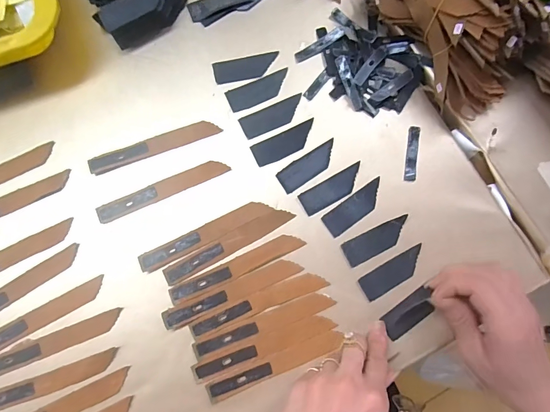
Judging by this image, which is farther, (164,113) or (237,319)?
(164,113)

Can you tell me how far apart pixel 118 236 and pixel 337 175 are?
8.19 inches

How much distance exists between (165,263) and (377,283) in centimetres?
19.0

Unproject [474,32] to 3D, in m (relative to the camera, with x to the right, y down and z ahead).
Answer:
(0.164, -0.142, 0.302)

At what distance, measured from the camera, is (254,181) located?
0.34 m

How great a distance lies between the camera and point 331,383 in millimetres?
256

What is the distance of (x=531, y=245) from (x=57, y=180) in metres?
0.44

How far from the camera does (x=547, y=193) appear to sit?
1.114 ft

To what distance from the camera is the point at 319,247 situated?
1.096ft

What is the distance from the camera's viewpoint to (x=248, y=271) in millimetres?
327

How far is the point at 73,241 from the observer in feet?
1.08

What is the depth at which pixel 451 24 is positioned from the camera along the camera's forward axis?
308 millimetres

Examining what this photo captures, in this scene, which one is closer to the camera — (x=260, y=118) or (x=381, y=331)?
(x=381, y=331)

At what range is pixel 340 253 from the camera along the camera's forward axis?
333 mm

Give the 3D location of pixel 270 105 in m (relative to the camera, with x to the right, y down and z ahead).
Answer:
(-0.004, -0.098, 0.358)

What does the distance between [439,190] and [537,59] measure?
0.15m

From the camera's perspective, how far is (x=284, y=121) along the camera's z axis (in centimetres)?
35.4

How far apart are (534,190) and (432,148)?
10.0cm

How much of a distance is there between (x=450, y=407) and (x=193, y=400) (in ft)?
2.95

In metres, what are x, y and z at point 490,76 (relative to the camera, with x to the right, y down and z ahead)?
(0.196, -0.118, 0.334)
